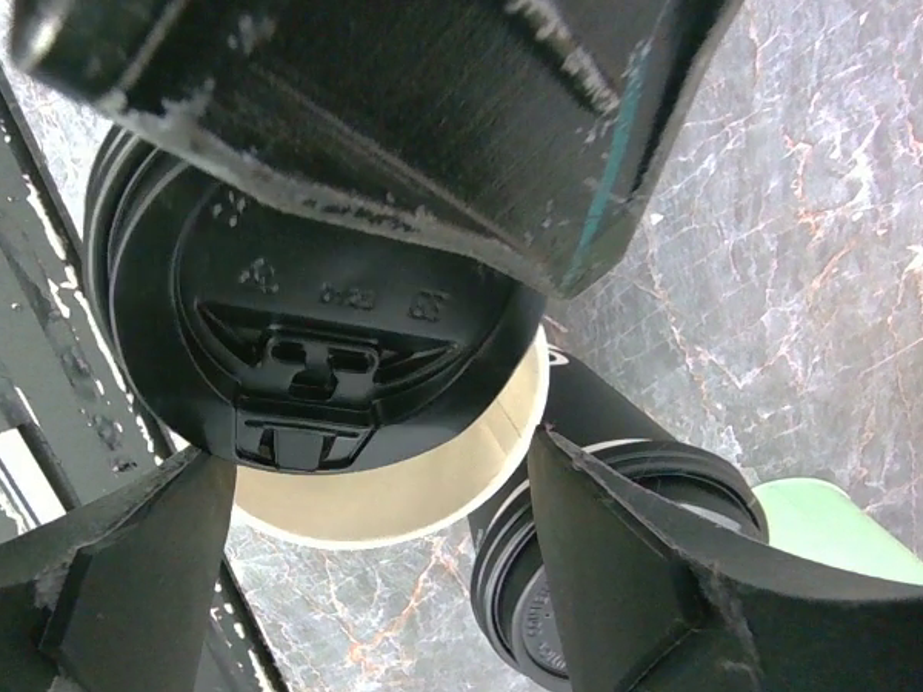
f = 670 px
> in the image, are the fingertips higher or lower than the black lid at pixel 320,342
lower
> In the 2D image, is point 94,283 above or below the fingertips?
above
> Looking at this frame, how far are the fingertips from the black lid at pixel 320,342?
47 mm
